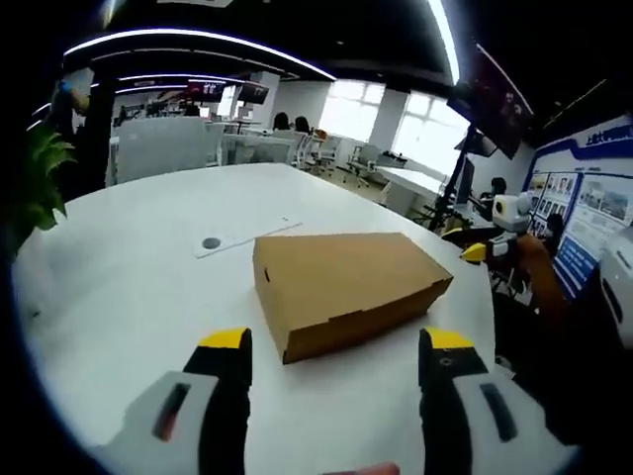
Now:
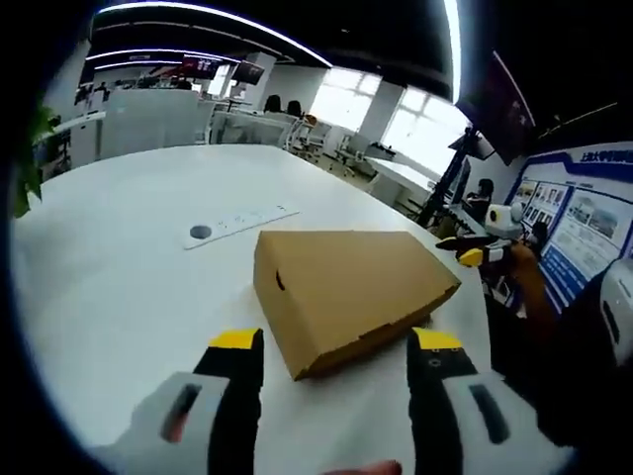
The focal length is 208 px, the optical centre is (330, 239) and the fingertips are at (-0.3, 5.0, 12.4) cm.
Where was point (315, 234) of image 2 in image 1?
[306, 237]
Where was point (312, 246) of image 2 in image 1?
[301, 247]
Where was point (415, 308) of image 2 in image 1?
[397, 298]
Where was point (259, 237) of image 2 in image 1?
[255, 242]
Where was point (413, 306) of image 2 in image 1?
[395, 296]
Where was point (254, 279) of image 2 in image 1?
[255, 282]
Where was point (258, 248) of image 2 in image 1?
[255, 253]
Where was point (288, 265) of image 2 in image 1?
[277, 265]
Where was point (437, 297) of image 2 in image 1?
[422, 289]
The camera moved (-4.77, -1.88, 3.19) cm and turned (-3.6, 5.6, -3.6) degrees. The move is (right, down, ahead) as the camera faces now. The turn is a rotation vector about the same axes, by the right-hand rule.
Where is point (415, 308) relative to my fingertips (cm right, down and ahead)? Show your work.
In image 1: (397, 298)
Lens distortion: too large to triangulate
Depth by eye ≈ 22.4 cm
Right of the camera ≈ 10.1 cm
Down from the camera ≈ 8.2 cm
Offset = (right, down, depth) − fingertips = (10.1, 8.2, 22.4) − (-0.3, 5.0, 12.4) = (10.4, 3.2, 10.0) cm
Is that point where the fingertips would close? no
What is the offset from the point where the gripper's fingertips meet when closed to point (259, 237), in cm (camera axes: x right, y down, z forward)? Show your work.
In image 1: (255, 242)
Lens distortion: small
With the camera's turn undone = (255, 242) rotated by (3.6, -5.6, 3.6) degrees = (231, 223)
Parallax in x = 231 − 259 = -28 px
Pixels from centre = 231 − 330 = -99 px
Depth = (focal length × move right − pixels from centre × move ahead) ÷ parallax = (208 × (-4.77) − (-99) × 3.19) ÷ (-28) = (-992.16 − (-315.81)) ÷ (-28) = -676.35 ÷ (-28) = 24.2 cm
Right of the camera ≈ -8.6 cm
Down from the camera ≈ -0.3 cm
Offset = (right, down, depth) − fingertips = (-8.6, -0.3, 24.2) − (-0.3, 5.0, 12.4) = (-8.3, -5.3, 11.8) cm
Is that point where the fingertips would close? no
